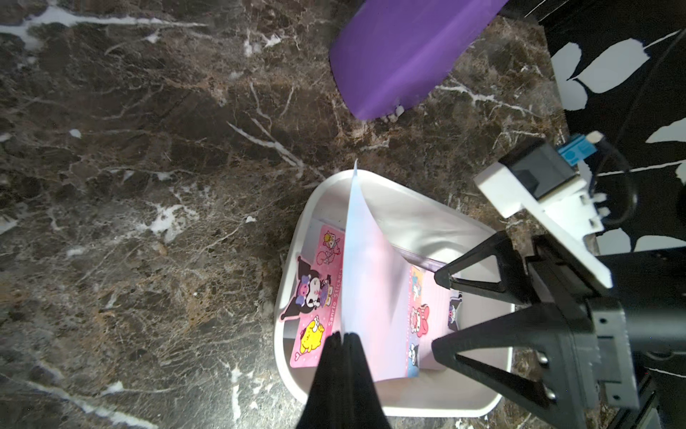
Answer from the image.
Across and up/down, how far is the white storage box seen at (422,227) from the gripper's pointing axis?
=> right: 9.7 centimetres / down: 5.2 centimetres
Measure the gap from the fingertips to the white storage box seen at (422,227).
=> 20.2 centimetres
